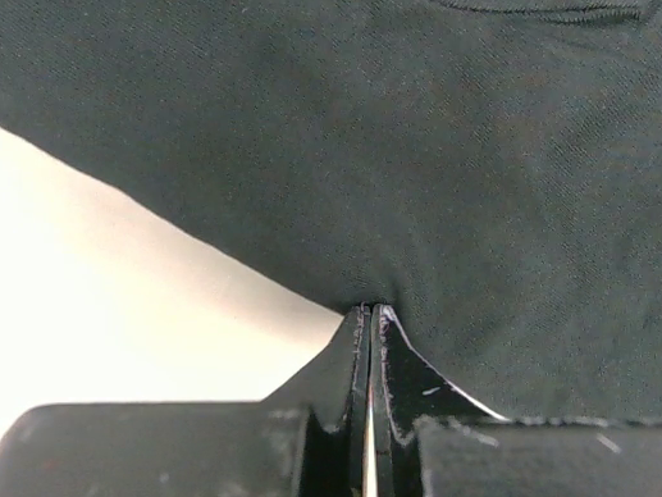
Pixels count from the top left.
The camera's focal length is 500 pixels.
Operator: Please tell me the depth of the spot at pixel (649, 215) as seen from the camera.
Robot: The spot at pixel (649, 215) is at a depth of 12.7 cm.
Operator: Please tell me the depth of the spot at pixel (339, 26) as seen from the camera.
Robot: The spot at pixel (339, 26) is at a depth of 12.0 cm.
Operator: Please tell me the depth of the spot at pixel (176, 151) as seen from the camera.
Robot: The spot at pixel (176, 151) is at a depth of 13.6 cm.
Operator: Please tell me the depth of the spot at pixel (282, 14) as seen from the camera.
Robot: The spot at pixel (282, 14) is at a depth of 12.0 cm.
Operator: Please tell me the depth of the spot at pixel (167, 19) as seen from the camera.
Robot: The spot at pixel (167, 19) is at a depth of 12.3 cm.
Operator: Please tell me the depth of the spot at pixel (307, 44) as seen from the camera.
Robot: The spot at pixel (307, 44) is at a depth of 12.3 cm.
